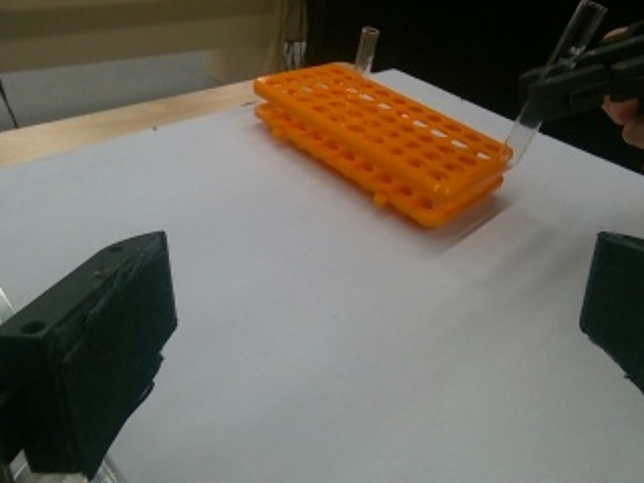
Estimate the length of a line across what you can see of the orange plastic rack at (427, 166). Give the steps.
True span: about 24.8 cm
Edge pixels: (254, 83), (484, 195)
Span in pixels = sqrt((484 - 254)^2 + (195 - 83)^2) = 256 px
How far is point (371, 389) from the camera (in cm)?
24.5
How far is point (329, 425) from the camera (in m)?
0.225
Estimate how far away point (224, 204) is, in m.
0.357
